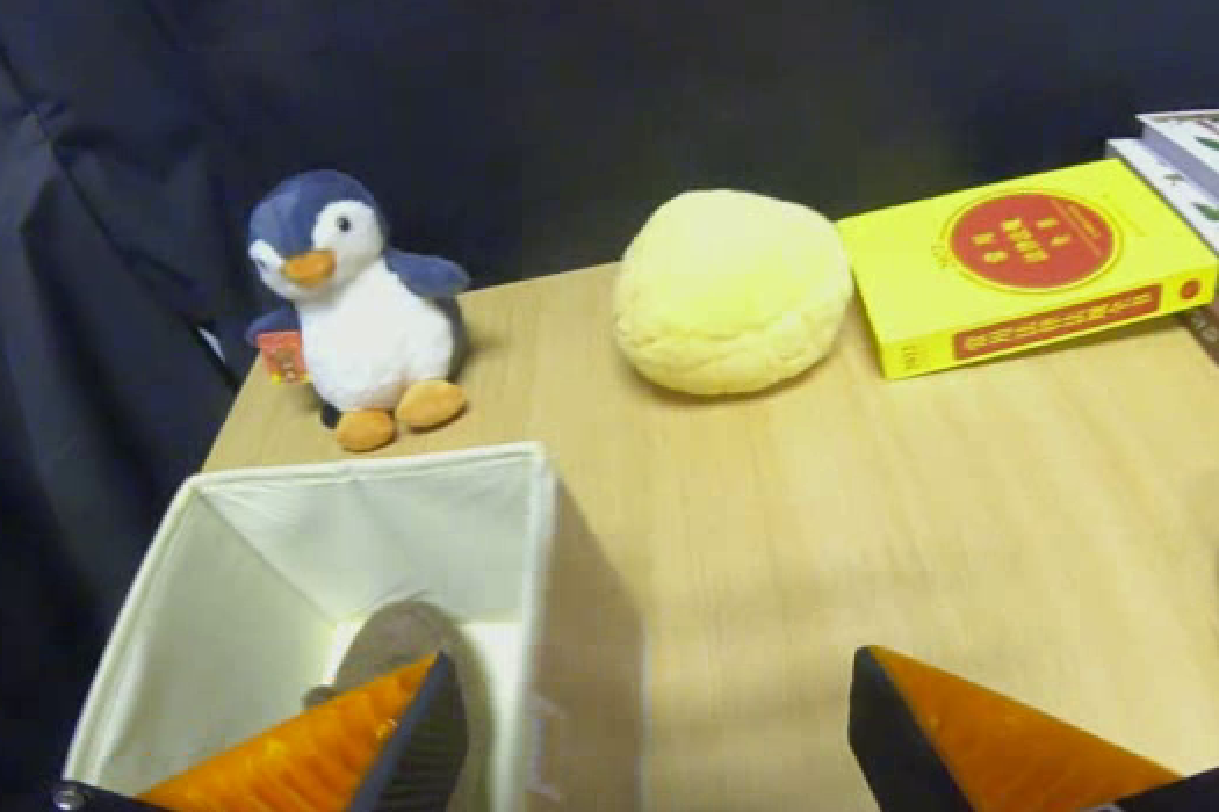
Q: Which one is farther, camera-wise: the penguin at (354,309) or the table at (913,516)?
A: penguin
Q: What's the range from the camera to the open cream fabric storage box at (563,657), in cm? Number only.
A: 25.7
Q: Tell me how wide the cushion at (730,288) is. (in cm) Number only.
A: 16.1
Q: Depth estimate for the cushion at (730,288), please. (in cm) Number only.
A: 47.8
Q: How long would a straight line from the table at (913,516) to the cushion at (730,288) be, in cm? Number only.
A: 19.8
